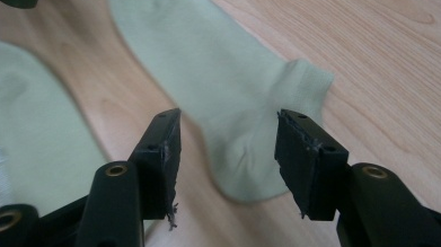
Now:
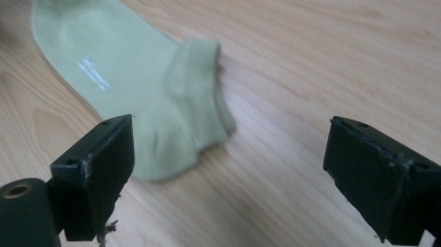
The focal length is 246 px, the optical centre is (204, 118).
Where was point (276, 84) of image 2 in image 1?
[374, 126]
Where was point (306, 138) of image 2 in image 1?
hidden
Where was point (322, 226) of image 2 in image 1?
out of view
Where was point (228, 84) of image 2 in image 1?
[321, 114]
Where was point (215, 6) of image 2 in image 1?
[313, 13]
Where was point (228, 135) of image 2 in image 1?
hidden
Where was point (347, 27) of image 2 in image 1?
out of view
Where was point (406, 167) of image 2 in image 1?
on the gripper
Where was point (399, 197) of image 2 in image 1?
on the gripper
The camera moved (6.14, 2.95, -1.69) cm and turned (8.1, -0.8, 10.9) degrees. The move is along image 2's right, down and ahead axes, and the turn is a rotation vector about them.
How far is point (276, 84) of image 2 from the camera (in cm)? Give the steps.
Same point in image 1: (374, 126)
Lens distortion: small
Corrected for the turn = (374, 126) rotated by (-8.1, 0.8, -10.9) degrees = (382, 128)
Shift in x = 382 − 276 = 106 px
Pixels from centre = 382 − 204 = 178 px
Depth = (focal length × move right − pixels from centre × move ahead) / shift = (246 × 6.14 − 178 × (-1.69)) / 106 = (1510.44 − (-300.82)) / 106 = 1811.26 / 106 = 17.1 cm
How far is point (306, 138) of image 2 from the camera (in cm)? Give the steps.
Same point in image 1: hidden, so can't triangulate
Depth by eye ≈ 14.9 cm
